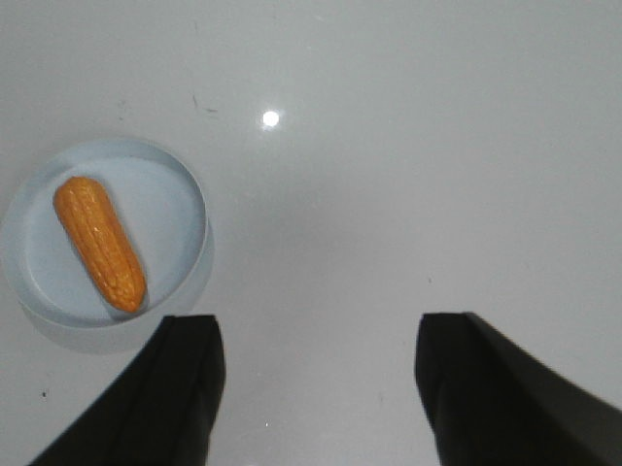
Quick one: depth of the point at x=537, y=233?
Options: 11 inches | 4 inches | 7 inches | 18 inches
18 inches

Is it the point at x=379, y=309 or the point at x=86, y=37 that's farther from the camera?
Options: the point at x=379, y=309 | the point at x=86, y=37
the point at x=86, y=37

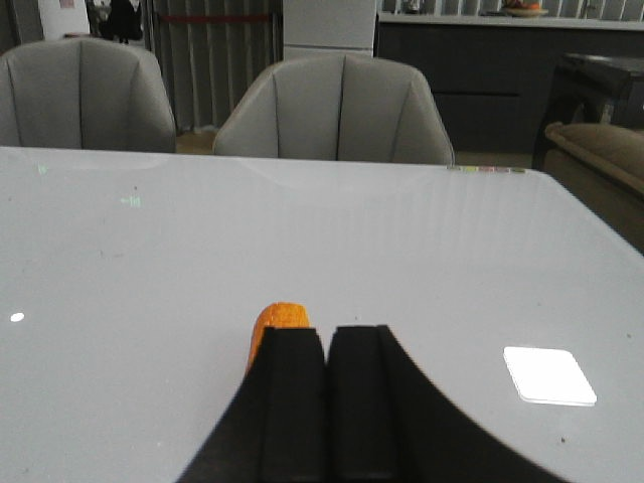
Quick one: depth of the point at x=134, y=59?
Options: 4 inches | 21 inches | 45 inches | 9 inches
45 inches

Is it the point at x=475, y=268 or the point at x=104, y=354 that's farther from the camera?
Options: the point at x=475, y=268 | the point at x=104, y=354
the point at x=475, y=268

